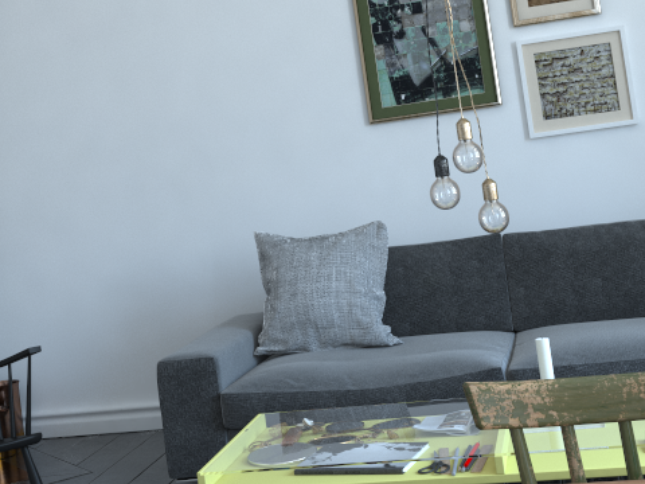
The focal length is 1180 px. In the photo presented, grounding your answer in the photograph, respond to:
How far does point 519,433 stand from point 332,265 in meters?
3.17

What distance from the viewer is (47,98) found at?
534cm

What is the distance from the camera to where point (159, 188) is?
5276mm

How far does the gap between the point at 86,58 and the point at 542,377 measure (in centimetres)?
295

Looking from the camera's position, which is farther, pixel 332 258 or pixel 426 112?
pixel 426 112

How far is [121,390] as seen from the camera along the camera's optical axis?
17.7 ft

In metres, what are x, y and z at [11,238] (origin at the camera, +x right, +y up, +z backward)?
(-1.44, 0.01, -5.43)

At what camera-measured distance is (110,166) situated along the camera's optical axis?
17.4ft

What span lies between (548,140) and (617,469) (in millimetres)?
2454

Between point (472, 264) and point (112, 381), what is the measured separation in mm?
1782

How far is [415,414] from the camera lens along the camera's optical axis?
11583mm

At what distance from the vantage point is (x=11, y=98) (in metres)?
5.37

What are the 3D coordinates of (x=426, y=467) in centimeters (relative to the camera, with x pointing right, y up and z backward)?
(24, -51, -283)

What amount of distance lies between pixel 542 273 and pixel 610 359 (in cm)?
80

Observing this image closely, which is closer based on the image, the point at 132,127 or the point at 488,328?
the point at 488,328

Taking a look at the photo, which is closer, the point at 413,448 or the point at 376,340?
the point at 376,340

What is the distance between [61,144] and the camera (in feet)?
17.5

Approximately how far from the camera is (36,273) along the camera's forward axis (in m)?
5.42

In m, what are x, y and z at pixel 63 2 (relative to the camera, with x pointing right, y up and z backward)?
(-1.19, 1.09, -5.28)

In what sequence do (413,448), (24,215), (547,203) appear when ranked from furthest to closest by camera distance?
(413,448) → (24,215) → (547,203)

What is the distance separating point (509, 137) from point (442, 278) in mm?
724

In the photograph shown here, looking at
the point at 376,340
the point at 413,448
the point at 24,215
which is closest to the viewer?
the point at 376,340

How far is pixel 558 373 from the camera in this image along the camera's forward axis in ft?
12.6
